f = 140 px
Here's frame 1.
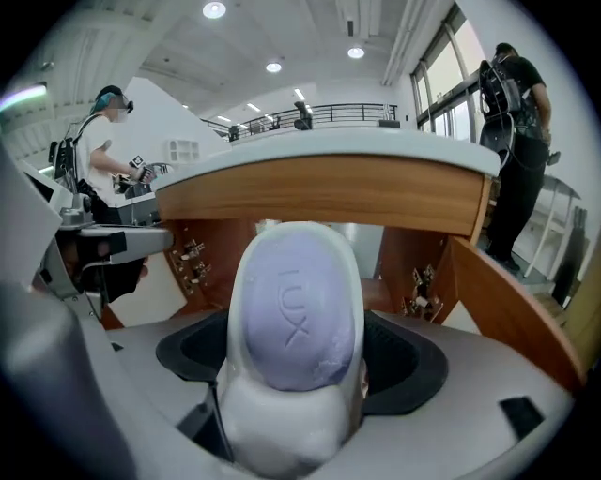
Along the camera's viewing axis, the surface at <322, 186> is 136 millimetres out.
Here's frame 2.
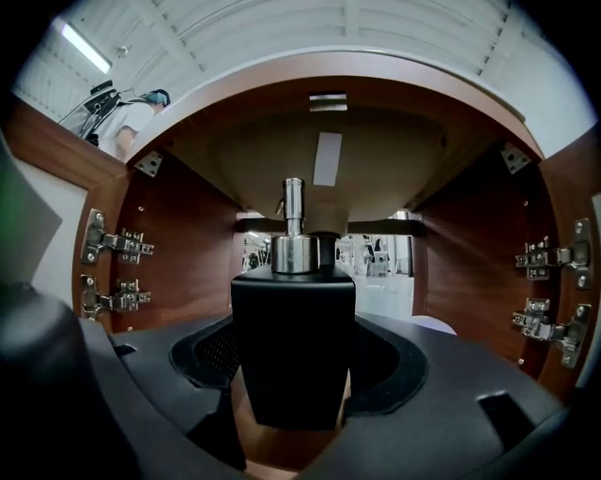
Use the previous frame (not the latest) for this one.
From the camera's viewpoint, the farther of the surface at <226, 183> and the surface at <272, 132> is the surface at <272, 132>.
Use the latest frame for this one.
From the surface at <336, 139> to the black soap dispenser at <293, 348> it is 189 millimetres.
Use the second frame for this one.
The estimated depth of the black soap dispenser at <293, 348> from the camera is 77 millimetres.
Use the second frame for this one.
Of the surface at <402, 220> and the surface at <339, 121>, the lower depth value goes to the surface at <339, 121>.
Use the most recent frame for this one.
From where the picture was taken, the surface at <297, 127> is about 125 millimetres away.
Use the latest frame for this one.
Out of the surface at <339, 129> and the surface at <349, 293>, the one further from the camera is the surface at <339, 129>.
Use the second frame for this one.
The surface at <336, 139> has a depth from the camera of 129 millimetres.
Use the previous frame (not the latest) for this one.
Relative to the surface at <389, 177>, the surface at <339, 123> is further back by 4298 millimetres.
